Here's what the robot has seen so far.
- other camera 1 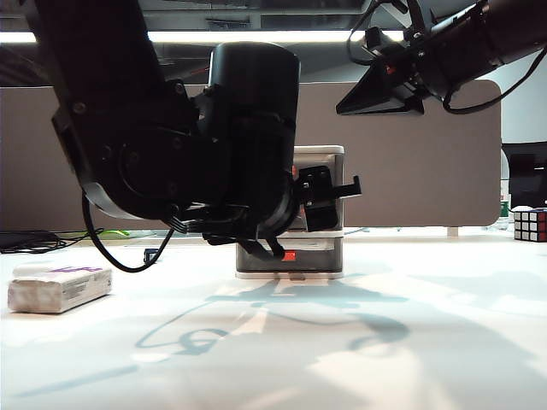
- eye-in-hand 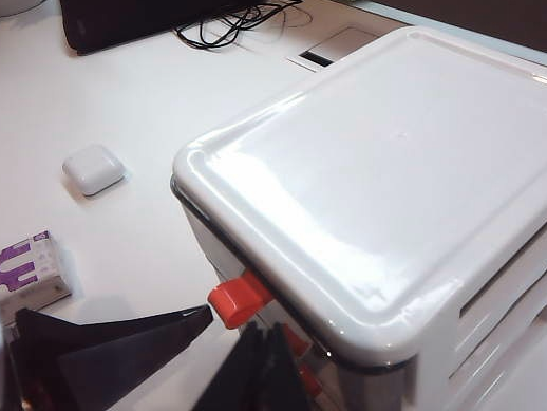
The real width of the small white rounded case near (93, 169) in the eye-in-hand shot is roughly 42 mm.
